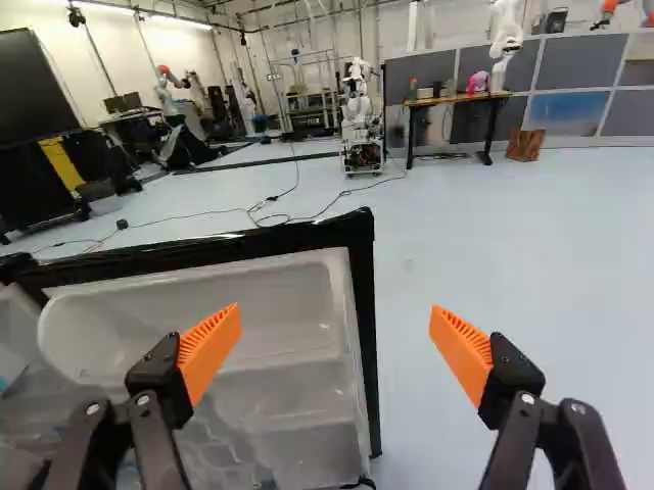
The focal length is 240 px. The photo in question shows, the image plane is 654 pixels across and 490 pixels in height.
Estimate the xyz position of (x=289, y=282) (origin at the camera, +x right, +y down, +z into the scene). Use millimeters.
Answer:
(-61, 34, 311)

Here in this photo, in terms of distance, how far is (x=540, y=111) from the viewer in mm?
2920

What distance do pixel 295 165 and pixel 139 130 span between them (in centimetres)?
391.8

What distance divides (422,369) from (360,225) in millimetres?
875

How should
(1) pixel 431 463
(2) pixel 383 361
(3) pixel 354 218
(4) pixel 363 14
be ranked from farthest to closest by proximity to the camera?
(4) pixel 363 14, (2) pixel 383 361, (1) pixel 431 463, (3) pixel 354 218

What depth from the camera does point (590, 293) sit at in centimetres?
116.6

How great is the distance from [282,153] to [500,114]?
3580 mm

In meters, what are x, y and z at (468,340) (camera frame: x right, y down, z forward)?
(0.074, 0.048, 0.138)

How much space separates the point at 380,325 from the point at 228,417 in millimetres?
831

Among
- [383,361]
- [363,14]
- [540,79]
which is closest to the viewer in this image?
[383,361]

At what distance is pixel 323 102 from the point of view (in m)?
5.890

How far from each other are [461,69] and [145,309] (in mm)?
3754

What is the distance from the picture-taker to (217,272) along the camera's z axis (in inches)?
11.64

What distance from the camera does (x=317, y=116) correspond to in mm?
5799

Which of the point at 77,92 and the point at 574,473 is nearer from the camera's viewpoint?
the point at 574,473

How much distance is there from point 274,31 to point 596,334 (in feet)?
30.001

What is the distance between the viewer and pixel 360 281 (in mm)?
316

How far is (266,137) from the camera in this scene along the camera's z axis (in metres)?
6.344

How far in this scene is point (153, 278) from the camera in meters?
0.302

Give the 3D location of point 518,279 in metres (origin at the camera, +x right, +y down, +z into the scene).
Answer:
(0.969, 0.124, 1.297)

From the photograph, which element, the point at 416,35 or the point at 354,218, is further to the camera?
the point at 416,35

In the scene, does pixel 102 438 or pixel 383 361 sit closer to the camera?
pixel 102 438

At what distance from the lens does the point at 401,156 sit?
349.3cm
